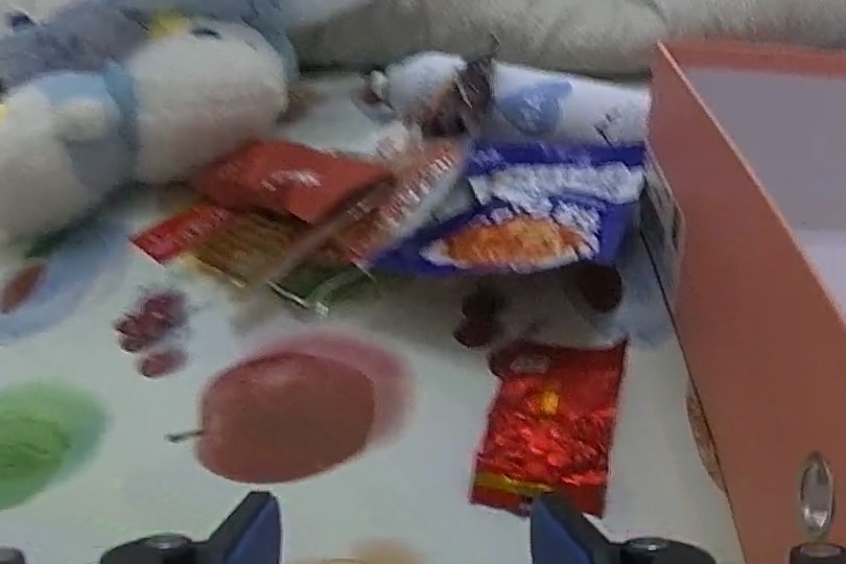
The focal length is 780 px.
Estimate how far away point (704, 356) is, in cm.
32.1
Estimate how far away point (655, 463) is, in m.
0.31
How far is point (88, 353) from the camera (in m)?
0.38
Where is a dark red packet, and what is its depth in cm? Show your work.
Location: (551, 415)
Edge pixels: (488, 416), (613, 433)
Apparent span = sqrt((613 - 488)^2 + (433 - 416)^2) = 126 px
Physical span ≈ 5.3 cm
Depth = focal length * physical span / apparent span = 780 * 5.3 / 126 = 32.8 cm
